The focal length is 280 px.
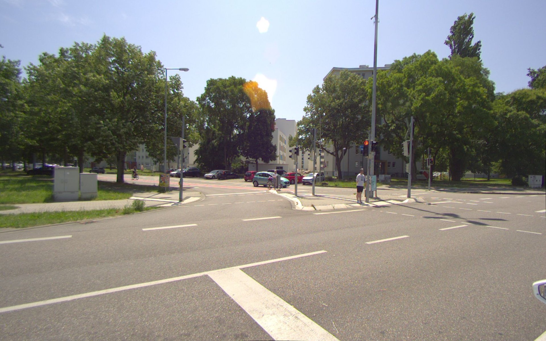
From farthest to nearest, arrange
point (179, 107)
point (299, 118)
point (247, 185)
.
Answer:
point (299, 118) → point (247, 185) → point (179, 107)

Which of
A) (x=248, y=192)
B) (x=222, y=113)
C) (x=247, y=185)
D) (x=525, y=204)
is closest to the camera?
(x=525, y=204)

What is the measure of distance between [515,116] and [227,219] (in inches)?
1477

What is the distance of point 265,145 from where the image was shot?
64.7 metres

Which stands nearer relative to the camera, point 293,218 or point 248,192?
point 293,218

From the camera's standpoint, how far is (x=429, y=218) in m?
8.99

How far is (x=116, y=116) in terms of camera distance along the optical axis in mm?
19372

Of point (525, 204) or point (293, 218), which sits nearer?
point (293, 218)

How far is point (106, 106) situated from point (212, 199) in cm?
1434

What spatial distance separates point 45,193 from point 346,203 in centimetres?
1484

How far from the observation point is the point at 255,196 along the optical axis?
16867 mm

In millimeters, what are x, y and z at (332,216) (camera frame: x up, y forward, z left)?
(-1413, 9269, -1908)

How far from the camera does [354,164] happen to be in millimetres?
62188

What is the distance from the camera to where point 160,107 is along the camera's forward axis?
24096 millimetres

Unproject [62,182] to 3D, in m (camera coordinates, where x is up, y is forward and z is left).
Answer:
(-0.49, 14.18, 10.76)

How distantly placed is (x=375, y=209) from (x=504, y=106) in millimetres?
33148

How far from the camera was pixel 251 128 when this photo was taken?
61.1 m

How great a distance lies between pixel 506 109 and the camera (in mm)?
33050

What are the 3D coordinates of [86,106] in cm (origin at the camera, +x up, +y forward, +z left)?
(442, 1939, 1303)

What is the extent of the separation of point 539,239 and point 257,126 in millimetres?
56493

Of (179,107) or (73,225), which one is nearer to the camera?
(73,225)

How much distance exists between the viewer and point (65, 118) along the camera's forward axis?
20.8 m

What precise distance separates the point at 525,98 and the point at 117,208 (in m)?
42.5
